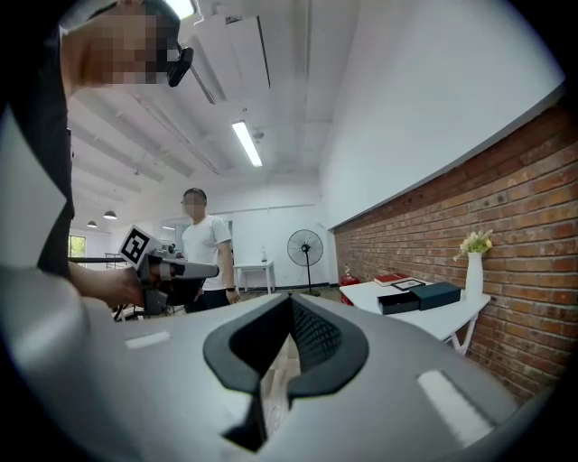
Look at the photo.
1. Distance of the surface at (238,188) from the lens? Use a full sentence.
In this image, the depth of the surface at (238,188) is roughly 3.74 m.
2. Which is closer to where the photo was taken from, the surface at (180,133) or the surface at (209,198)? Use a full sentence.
Between the surface at (180,133) and the surface at (209,198), the one that comes first in depth is the surface at (180,133).
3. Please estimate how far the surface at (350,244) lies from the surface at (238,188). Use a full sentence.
The 3D distance between the surface at (350,244) and the surface at (238,188) comes to 3.31 m.
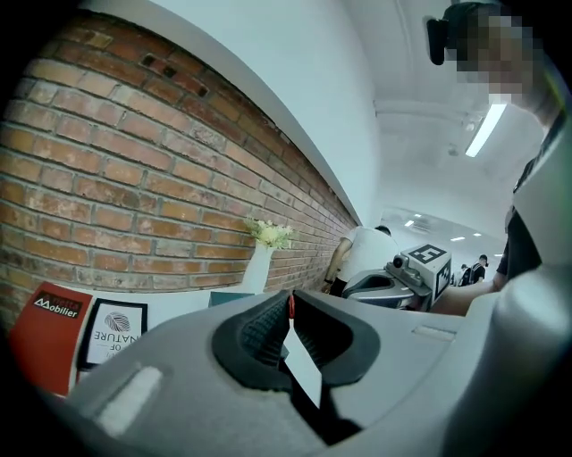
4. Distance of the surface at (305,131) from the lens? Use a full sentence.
In this image, the depth of the surface at (305,131) is roughly 0.43 m.
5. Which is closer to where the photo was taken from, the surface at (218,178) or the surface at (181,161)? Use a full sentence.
Between the surface at (218,178) and the surface at (181,161), the one that comes first in depth is the surface at (181,161).
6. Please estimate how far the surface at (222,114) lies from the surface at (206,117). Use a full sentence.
The 3D distance between the surface at (222,114) and the surface at (206,117) comes to 0.06 m.
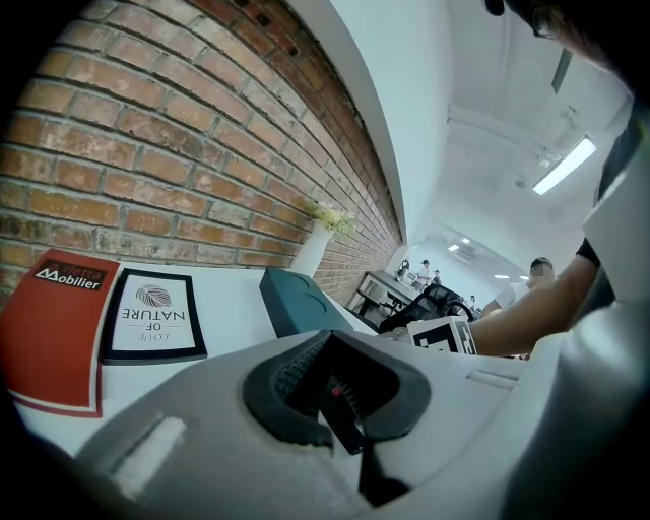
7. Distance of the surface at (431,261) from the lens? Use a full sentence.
In this image, the depth of the surface at (431,261) is roughly 3.61 m.
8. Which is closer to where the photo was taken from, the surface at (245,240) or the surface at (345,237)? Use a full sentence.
Between the surface at (245,240) and the surface at (345,237), the one that comes first in depth is the surface at (245,240).
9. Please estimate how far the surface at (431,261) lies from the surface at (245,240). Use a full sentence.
The 3D distance between the surface at (431,261) and the surface at (245,240) comes to 4.38 m.
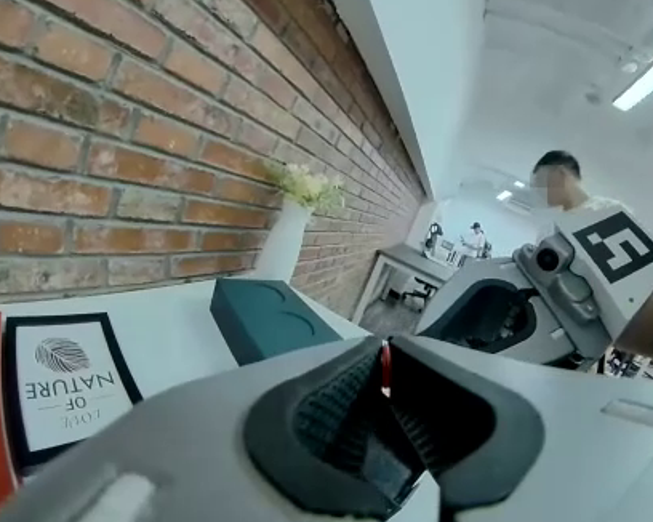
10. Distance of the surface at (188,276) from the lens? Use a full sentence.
In this image, the depth of the surface at (188,276) is roughly 0.51 m.
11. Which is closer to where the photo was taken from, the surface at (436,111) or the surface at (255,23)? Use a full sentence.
Between the surface at (436,111) and the surface at (255,23), the one that comes first in depth is the surface at (255,23).
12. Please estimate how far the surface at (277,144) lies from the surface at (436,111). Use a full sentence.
The 3D distance between the surface at (277,144) and the surface at (436,111) comes to 0.97 m.
